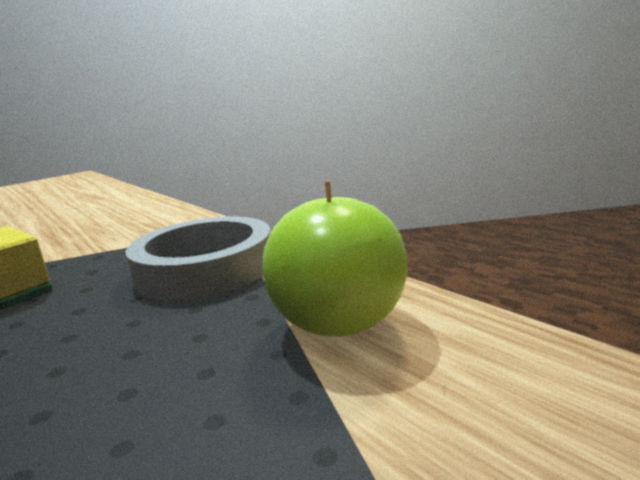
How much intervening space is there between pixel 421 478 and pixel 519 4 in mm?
2913

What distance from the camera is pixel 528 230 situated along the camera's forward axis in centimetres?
267.5

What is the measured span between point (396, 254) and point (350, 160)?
8.411 ft

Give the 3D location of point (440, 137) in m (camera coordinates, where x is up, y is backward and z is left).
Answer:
(0.600, -2.719, -0.706)

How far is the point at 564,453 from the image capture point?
15.4cm

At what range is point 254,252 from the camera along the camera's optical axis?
1.004 ft

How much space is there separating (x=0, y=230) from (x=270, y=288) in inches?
9.40

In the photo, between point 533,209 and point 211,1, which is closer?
point 211,1

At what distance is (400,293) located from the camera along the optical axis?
0.22 m

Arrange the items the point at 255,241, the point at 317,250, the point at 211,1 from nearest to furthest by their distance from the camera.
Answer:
the point at 317,250 → the point at 255,241 → the point at 211,1

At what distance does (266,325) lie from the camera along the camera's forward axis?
0.828ft

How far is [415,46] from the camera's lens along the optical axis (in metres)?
2.55

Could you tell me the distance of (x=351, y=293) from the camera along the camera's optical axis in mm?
202

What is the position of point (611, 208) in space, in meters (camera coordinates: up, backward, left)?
(0.197, -2.908, -1.826)

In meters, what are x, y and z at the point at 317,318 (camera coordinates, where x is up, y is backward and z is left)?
(-0.035, -0.209, 0.001)

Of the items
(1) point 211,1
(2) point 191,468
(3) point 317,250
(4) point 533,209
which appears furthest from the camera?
(4) point 533,209

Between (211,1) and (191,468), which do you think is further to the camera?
(211,1)

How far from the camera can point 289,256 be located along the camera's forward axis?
20.7 cm

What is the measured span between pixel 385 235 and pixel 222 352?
99mm

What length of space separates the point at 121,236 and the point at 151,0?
240.8 cm

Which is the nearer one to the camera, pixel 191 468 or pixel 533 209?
pixel 191 468

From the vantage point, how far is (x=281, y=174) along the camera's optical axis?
8.956 ft
